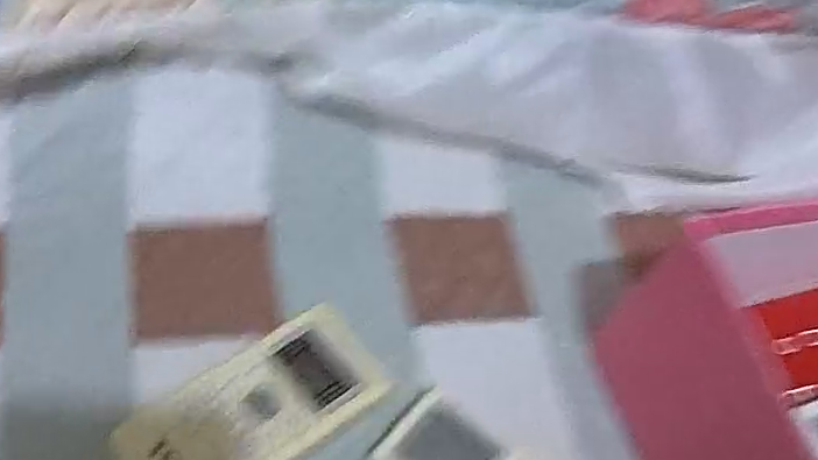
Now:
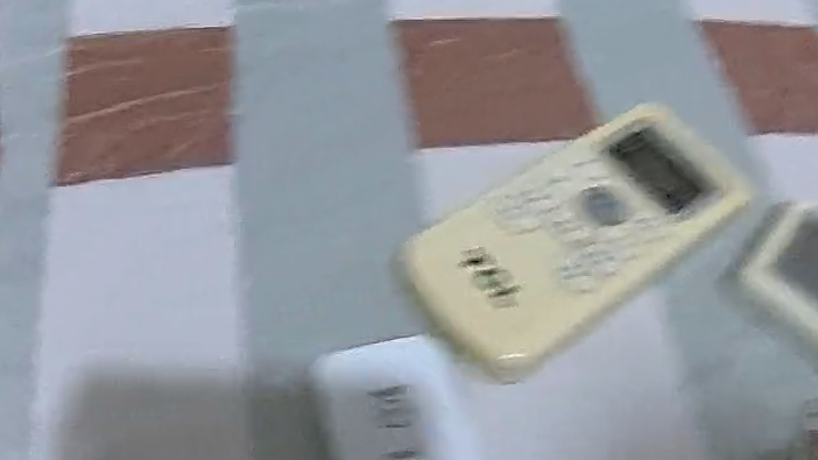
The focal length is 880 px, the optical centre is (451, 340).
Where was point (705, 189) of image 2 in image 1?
[349, 385]
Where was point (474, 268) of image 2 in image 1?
[159, 455]
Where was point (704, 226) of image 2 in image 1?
[347, 415]
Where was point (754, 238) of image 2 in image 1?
[391, 424]
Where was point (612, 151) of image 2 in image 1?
[278, 355]
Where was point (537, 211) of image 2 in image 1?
[212, 408]
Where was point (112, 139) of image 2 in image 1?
out of view
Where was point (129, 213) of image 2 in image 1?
out of view
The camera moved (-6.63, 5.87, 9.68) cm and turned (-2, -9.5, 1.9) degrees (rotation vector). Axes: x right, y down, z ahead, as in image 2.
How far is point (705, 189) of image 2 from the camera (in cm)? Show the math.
Same point in image 1: (349, 385)
Lens distortion: too large to triangulate
Depth: about 29.0 cm
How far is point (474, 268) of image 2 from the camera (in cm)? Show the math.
Same point in image 1: (159, 455)
Lens distortion: too large to triangulate
Depth: about 26.2 cm
